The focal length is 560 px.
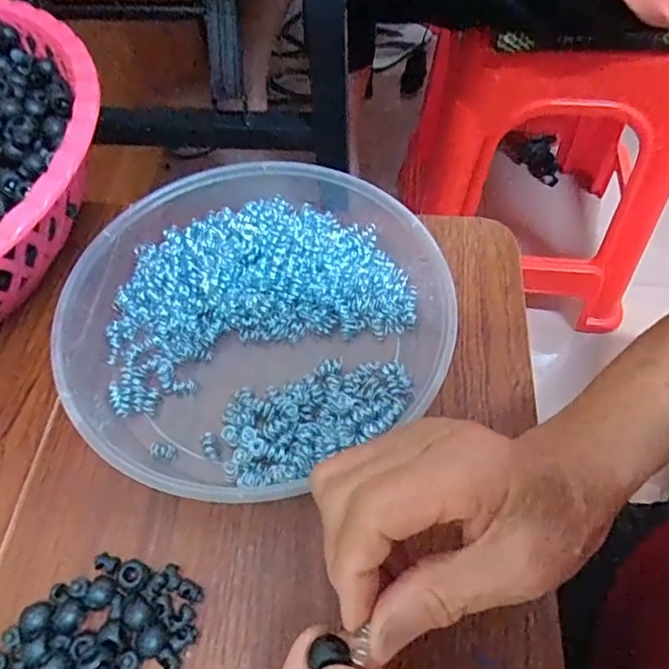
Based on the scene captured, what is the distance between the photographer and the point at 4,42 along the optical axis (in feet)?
1.308

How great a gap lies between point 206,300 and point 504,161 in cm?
105.2

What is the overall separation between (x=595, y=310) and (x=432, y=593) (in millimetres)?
960

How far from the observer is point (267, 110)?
0.519 meters

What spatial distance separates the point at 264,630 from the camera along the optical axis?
279 millimetres

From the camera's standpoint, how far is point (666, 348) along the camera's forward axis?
11.35 inches

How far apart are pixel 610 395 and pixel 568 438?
0.139ft

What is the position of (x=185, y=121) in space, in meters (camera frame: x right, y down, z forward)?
(-0.143, -0.205, 0.542)

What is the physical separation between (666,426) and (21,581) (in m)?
0.323

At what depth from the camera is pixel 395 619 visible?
193 mm

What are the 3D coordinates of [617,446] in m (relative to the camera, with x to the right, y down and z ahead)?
(0.119, 0.047, 0.238)

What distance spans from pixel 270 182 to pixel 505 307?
182mm

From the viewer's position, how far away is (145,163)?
56.7 centimetres

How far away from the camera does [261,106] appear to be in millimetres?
518

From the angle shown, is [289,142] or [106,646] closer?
[106,646]

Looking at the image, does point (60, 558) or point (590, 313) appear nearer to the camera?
point (60, 558)

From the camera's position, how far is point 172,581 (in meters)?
0.283

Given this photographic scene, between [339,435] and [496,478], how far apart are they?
0.125 metres

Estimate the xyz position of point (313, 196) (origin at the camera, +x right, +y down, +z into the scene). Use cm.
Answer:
(-1.5, -9.7, 39.6)

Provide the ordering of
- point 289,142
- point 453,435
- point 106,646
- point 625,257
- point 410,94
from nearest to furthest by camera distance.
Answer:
point 453,435 < point 106,646 < point 289,142 < point 625,257 < point 410,94

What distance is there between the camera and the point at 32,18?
39.2cm

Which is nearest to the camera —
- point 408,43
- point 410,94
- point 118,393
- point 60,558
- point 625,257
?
point 60,558

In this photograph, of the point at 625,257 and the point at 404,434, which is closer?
the point at 404,434
